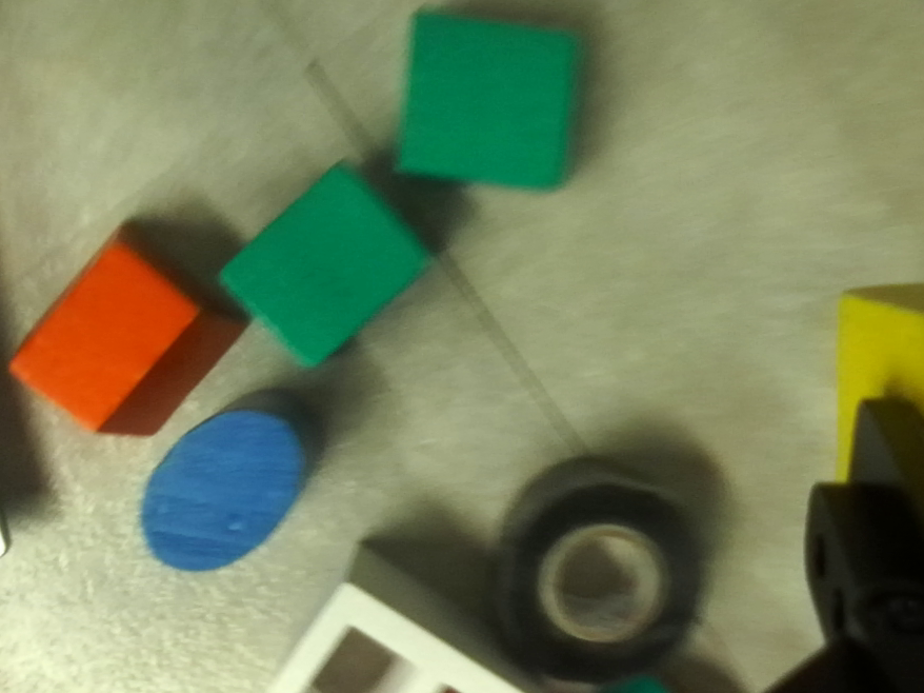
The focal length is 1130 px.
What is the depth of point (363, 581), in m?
0.284
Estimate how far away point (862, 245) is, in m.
0.316
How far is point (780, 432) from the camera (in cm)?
32.3
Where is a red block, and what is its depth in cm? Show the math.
Location: (124, 345)
Edges: (69, 414), (175, 283)
Apparent size = sqrt((175 - 69)**2 + (414 - 283)**2) = 169 px
Real size ~ 4.1 cm
Distance from the camera = focal length * real size / apparent size = 1130 * 4.1 / 169 = 27.4 cm
